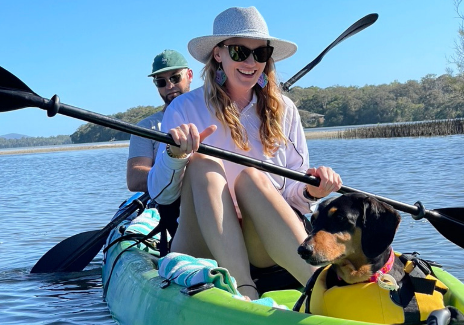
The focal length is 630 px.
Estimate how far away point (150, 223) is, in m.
4.859
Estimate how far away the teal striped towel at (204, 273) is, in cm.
290.6
